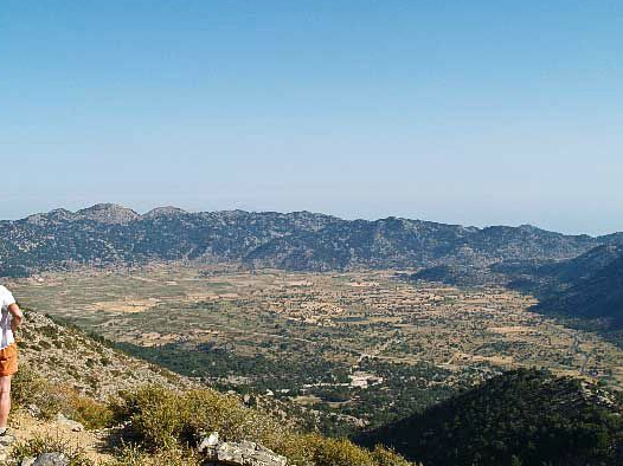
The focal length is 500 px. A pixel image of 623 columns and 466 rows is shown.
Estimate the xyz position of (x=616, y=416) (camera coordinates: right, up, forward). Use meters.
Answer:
(21.77, -13.42, 38.52)

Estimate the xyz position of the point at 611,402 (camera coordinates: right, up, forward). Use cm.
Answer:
(2313, -1338, 4158)

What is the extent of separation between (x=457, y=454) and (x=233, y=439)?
35.6 m

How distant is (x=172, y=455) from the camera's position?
25.3 feet

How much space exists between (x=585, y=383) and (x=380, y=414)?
35608 mm

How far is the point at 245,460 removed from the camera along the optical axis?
361 inches

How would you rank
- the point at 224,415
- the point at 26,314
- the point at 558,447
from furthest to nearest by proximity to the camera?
the point at 26,314 → the point at 558,447 → the point at 224,415

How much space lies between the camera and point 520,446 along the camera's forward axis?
38.8 meters

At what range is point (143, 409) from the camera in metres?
10.0

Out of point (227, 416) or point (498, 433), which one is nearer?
point (227, 416)

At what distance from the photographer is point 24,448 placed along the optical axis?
6.99m

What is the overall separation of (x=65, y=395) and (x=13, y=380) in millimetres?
1390

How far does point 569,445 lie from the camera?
121ft

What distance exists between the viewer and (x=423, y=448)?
4413 centimetres

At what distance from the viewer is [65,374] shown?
31172 millimetres

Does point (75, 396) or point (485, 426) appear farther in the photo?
point (485, 426)

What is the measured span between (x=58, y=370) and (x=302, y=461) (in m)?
27.3

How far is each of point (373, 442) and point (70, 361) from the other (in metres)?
30.4

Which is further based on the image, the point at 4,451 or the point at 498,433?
the point at 498,433

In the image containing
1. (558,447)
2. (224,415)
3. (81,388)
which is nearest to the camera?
(224,415)

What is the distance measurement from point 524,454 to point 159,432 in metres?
36.0

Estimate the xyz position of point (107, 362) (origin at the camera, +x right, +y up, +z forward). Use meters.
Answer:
(-17.06, -10.83, 39.74)

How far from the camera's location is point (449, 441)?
43.5m
